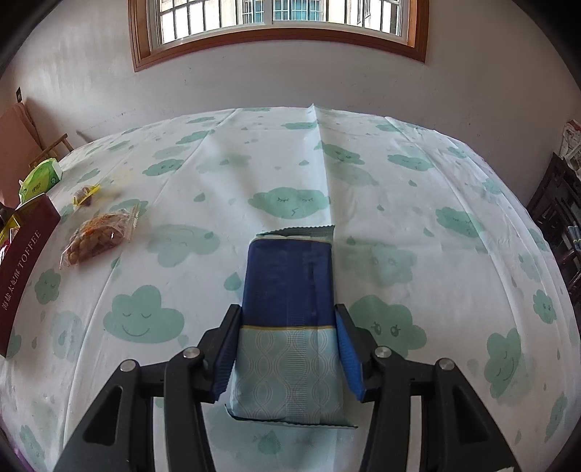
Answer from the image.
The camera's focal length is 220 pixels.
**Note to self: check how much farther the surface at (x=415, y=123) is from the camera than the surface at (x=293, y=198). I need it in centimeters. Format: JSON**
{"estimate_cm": 70.3}

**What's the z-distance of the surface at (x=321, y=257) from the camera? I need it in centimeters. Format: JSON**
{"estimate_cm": 12.8}

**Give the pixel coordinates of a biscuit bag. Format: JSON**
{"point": [97, 235]}

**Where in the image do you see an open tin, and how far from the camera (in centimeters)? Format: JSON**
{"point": null, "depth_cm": null}

